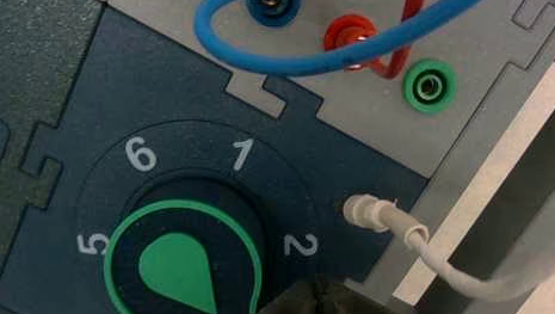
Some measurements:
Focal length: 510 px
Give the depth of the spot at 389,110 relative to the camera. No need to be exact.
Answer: 14 cm.
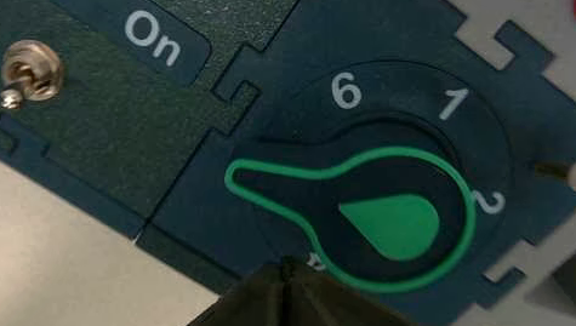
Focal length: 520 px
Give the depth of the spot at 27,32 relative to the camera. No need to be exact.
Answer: 13 cm.
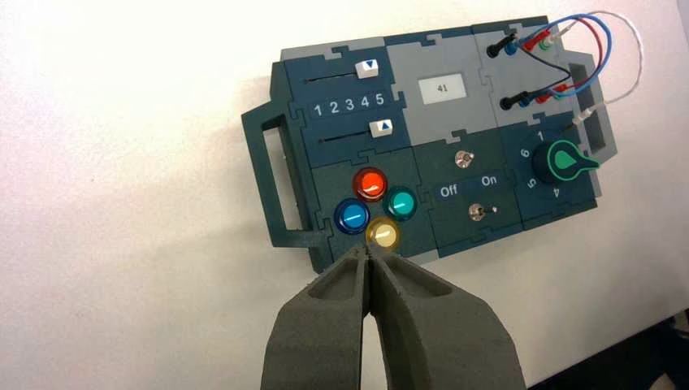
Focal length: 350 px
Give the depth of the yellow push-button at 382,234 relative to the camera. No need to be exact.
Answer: 31 cm.
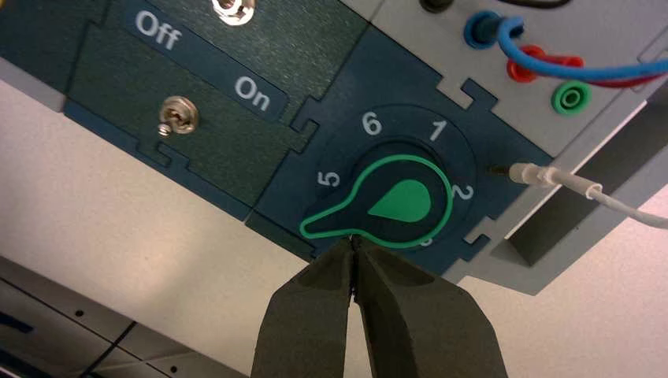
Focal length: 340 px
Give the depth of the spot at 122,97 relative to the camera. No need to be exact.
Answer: 15 cm.
